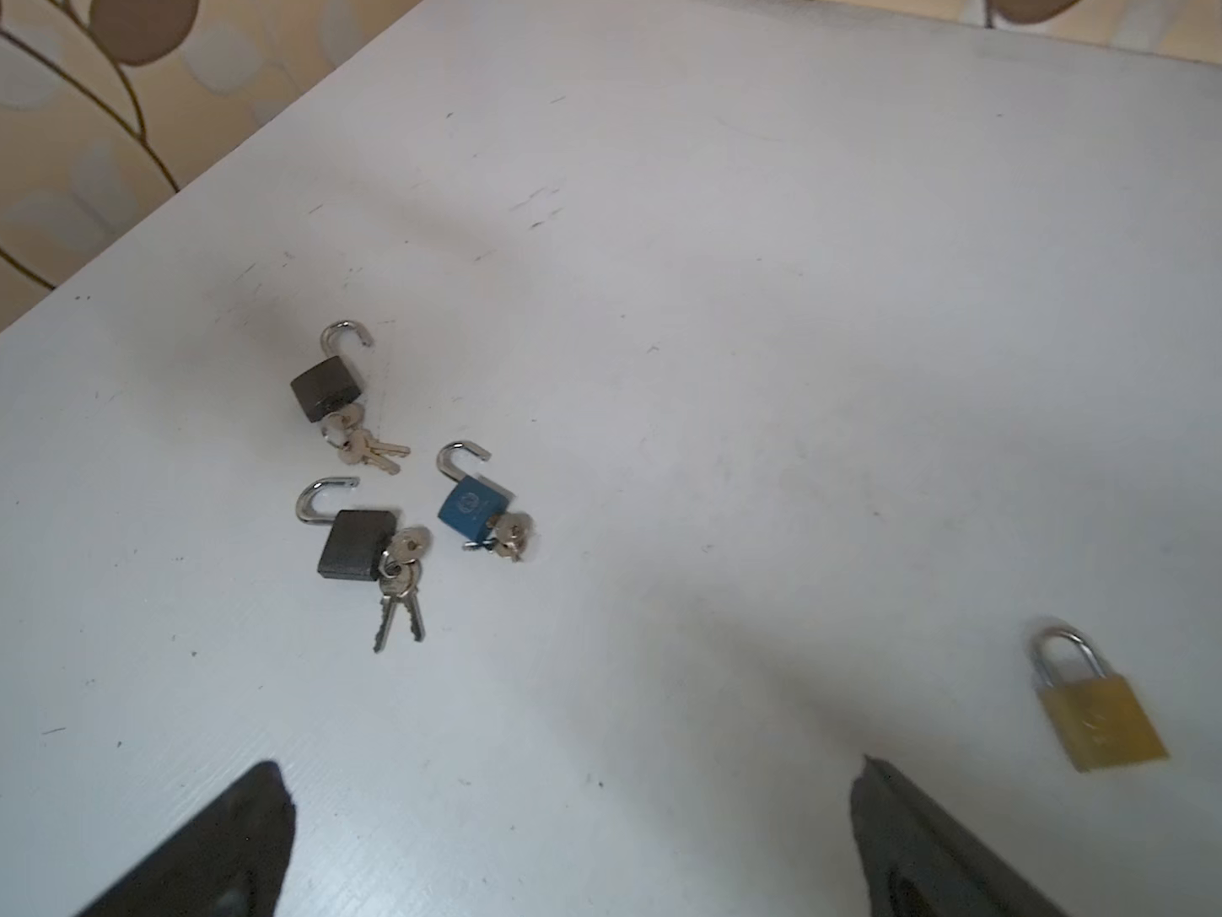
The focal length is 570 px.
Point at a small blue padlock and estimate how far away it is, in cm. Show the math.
Pixel: (476, 513)
Edges: (445, 524), (500, 491)
Size in the image = sqrt((500 - 445)^2 + (524 - 491)^2) = 64 px
Real size ≈ 2.9 cm
Depth = focal length * real size / size in the image = 570 * 2.9 / 64 = 25.8 cm
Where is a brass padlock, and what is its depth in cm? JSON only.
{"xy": [1100, 720], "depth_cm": 18.3}
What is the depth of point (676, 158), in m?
0.370
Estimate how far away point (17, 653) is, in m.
0.291
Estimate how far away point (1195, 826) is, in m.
0.173
